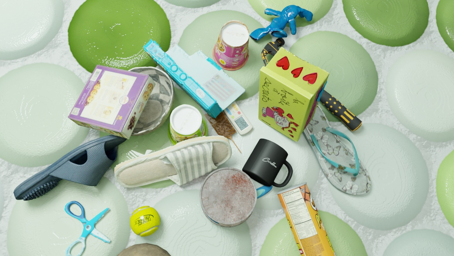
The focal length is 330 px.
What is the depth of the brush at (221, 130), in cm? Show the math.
Opposite edges: (205, 113), (240, 152)
Actual size parallel to the image plane ~ 13.1 cm
Size in pixels = sqrt((240 - 205)**2 + (152 - 113)**2) = 52 px
Distance = focal length * actual size / size in pixels = 330 * 13.1 / 52 = 83.1 cm
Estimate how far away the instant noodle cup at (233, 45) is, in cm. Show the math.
Opposite edges: (231, 20), (231, 70)
Actual size parallel to the image plane ~ 12.7 cm
Size in pixels = 70 - 20 = 50 px
Distance = focal length * actual size / size in pixels = 330 * 12.7 / 50 = 83.8 cm
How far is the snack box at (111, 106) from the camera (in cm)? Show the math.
Opposite edges: (126, 70), (98, 130)
Actual size parallel to the image plane ~ 14.6 cm
Size in pixels = sqrt((126 - 98)**2 + (130 - 70)**2) = 66 px
Distance = focal length * actual size / size in pixels = 330 * 14.6 / 66 = 73.0 cm
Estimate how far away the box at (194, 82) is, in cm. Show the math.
Opposite edges: (150, 39), (223, 110)
Actual size parallel to the image plane ~ 25.1 cm
Size in pixels = sqrt((223 - 150)**2 + (110 - 39)**2) = 102 px
Distance = focal length * actual size / size in pixels = 330 * 25.1 / 102 = 81.2 cm
